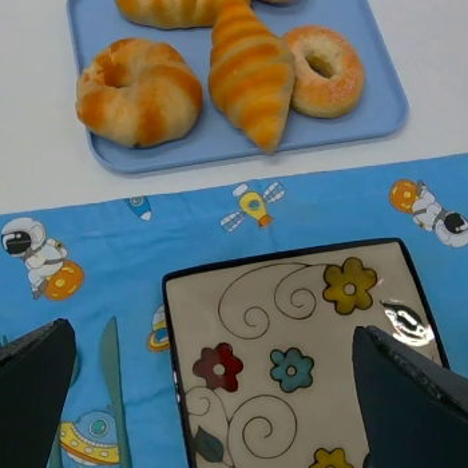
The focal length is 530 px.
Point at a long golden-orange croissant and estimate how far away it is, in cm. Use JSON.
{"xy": [250, 83], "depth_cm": 44.3}
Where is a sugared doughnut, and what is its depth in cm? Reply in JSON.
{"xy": [330, 72], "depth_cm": 49.3}
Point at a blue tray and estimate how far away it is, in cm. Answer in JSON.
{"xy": [333, 0], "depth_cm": 55.5}
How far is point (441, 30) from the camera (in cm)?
56.3
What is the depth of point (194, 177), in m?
0.472
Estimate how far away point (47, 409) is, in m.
0.131
